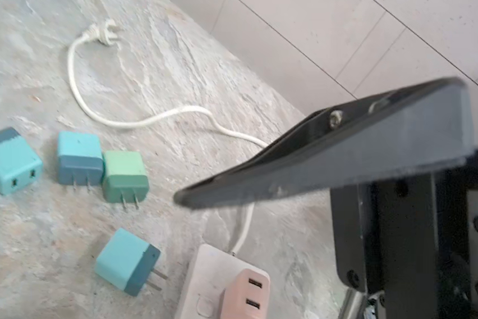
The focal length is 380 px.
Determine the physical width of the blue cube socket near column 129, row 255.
Approx. 4.4 centimetres
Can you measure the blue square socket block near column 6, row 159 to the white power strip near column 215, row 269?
Approx. 20.8 centimetres
